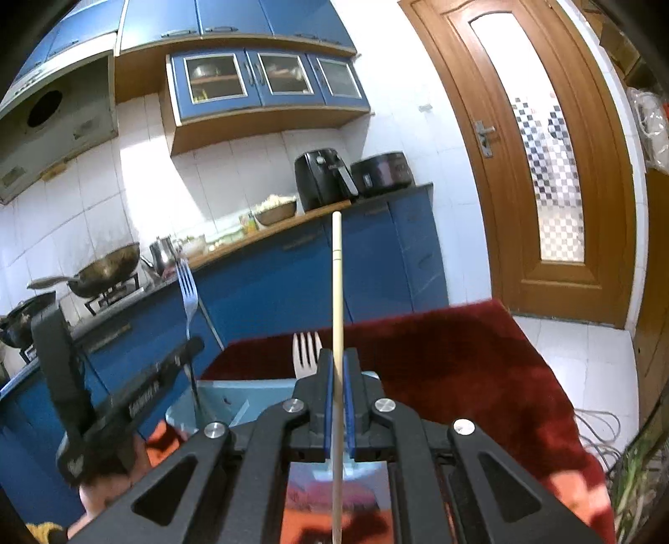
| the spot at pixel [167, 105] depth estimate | 27 inches. |
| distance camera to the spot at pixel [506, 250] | 43 inches. |
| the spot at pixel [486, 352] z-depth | 11 inches. |
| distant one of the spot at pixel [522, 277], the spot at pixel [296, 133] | The spot at pixel [296, 133]. |
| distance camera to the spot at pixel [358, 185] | 50 inches. |
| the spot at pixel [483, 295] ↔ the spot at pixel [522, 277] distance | 11 inches. |
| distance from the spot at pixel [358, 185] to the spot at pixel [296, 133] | 20 inches. |
